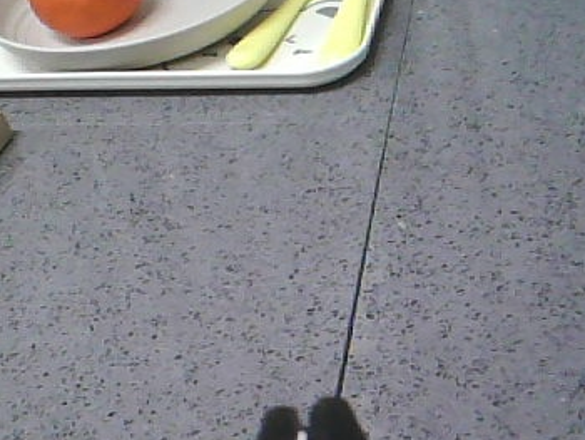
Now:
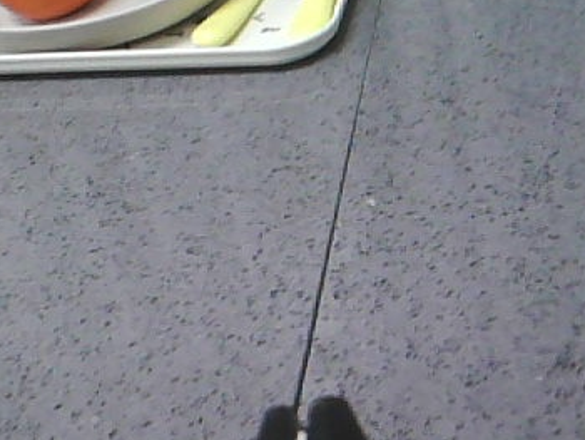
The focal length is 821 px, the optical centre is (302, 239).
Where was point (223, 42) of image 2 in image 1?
[256, 64]
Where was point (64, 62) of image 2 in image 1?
[106, 81]
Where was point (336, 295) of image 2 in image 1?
[369, 315]
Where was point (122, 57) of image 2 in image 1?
[160, 77]
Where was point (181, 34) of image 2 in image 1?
[216, 54]
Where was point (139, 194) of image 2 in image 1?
[180, 212]
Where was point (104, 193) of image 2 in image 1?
[147, 210]
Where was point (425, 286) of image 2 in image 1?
[454, 308]
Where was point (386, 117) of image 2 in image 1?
[415, 142]
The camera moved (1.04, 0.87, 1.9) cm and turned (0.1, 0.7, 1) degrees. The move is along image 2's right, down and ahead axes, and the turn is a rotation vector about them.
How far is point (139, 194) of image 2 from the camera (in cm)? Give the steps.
Same point in image 1: (180, 212)
Lens distortion: small
Without the rotation = (180, 212) rotated by (-0.1, -0.7, -1) degrees = (169, 216)
Shift in x = 169 - 139 = 30 px
Pixels from centre = 169 - 302 = -133 px
Depth = (focal length * move right - pixels from centre * move ahead) / shift = (821 * 1.04 - (-133) * 1.9) / 30 = (853.84 - (-252.7)) / 30 = 1106.54 / 30 = 36.9 cm
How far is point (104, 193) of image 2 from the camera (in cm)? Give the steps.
Same point in image 1: (147, 210)
Lens distortion: small
Without the rotation = (147, 210) rotated by (-0.1, -0.7, -1) degrees = (136, 214)
Shift in x = 136 - 104 = 32 px
Pixels from centre = 136 - 302 = -166 px
Depth = (focal length * move right - pixels from centre * move ahead) / shift = (821 * 1.04 - (-166) * 1.9) / 32 = (853.84 - (-315.4)) / 32 = 1169.24 / 32 = 36.5 cm
